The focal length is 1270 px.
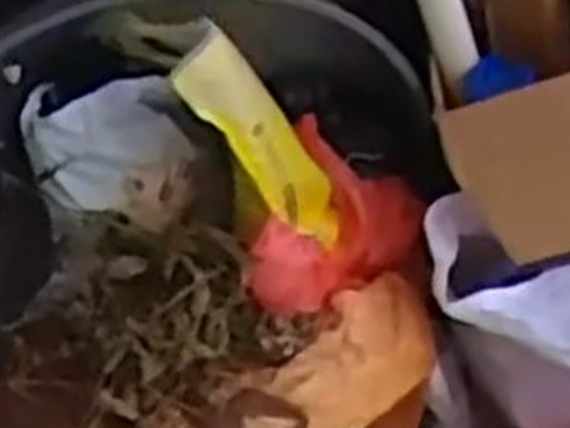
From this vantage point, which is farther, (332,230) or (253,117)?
(332,230)

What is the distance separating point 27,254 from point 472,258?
38.3cm

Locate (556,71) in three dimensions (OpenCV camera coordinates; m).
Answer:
(0.241, -0.127, 1.112)

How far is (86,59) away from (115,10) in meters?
0.054

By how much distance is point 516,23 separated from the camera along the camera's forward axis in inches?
43.61

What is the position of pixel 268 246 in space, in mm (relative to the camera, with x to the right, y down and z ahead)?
(-13, 26, 1029)

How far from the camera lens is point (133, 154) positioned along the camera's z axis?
107.0 cm

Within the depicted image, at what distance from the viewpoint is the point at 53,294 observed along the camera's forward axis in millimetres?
1076

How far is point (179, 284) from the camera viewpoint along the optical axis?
101.5cm

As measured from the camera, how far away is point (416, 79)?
1093 millimetres

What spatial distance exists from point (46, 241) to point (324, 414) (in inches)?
10.74

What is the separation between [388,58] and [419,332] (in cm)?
24.2

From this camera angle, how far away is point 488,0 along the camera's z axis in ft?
3.654

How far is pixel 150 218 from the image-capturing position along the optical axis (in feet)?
3.498

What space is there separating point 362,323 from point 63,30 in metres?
0.349

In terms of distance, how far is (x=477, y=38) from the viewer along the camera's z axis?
1118mm

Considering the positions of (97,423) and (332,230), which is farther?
(332,230)

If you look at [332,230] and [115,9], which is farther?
[332,230]

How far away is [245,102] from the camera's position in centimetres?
97.7

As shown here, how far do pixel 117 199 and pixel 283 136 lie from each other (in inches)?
6.20

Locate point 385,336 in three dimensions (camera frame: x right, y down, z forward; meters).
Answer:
(0.085, 0.105, 1.087)
